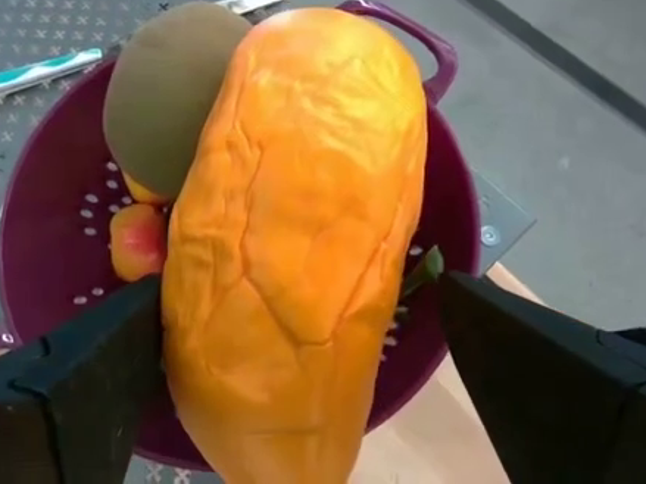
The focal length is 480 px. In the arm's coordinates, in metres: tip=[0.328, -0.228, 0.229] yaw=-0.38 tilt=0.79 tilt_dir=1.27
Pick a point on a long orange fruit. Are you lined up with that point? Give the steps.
Long orange fruit: pixel (293, 233)
Going straight down, the gripper lands at: (314, 298)
Gap right in the picture ≈ -0.004 m
Gap up in the picture ≈ 0.005 m
Picture right, in the arm's axes = (cos(yaw), sin(yaw)) = (cos(-0.38), sin(-0.38)) = (0.929, -0.371)
Picture up, in the arm's axes = (-sin(yaw), cos(yaw)) = (0.371, 0.929)
Move = gap right × picture right + gap up × picture up = -0.004 × (0.929, -0.371) + 0.005 × (0.371, 0.929) = (-0.002, 0.006) m
Target = tip + move = (0.328, -0.228) + (-0.002, 0.006) = (0.326, -0.222) m
Length of the move = √((-0.002)² + 0.006²) = 0.006 m
Lined up (within 0.02 m)? 0.006 < 0.02, so yes
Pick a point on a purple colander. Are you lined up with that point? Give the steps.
Purple colander: pixel (38, 233)
Going straight down, the gripper lands at: (314, 298)
Gap right in the picture ≈ -0.092 m
Gap up in the picture ≈ 0.033 m
Picture right, in the arm's axes = (cos(yaw), sin(yaw)) = (cos(-0.38), sin(-0.38)) = (0.929, -0.371)
Picture up, in the arm's axes = (-sin(yaw), cos(yaw)) = (0.371, 0.929)
Move = gap right × picture right + gap up × picture up = -0.092 × (0.929, -0.371) + 0.033 × (0.371, 0.929) = (-0.073, 0.065) m
Target = tip + move = (0.328, -0.228) + (-0.073, 0.065) = (0.255, -0.163) m
Length of the move = √((-0.073)² + 0.065²) = 0.098 m
Lined up (within 0.02 m)? 0.098 ≥ 0.02, so no
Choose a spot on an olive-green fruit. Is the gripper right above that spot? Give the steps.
Olive-green fruit: pixel (162, 87)
Going straight down, the gripper lands at: (314, 298)
Gap right in the picture ≈ -0.041 m
Gap up in the picture ≈ 0.061 m
Picture right, in the arm's axes = (cos(yaw), sin(yaw)) = (cos(-0.38), sin(-0.38)) = (0.929, -0.371)
Picture up, in the arm's axes = (-sin(yaw), cos(yaw)) = (0.371, 0.929)
Move = gap right × picture right + gap up × picture up = -0.041 × (0.929, -0.371) + 0.061 × (0.371, 0.929) = (-0.015, 0.072) m
Target = tip + move = (0.328, -0.228) + (-0.015, 0.072) = (0.313, -0.156) m
Length of the move = √((-0.015)² + 0.072²) = 0.074 m
Lined up (within 0.02 m)? 0.074 ≥ 0.02, so no
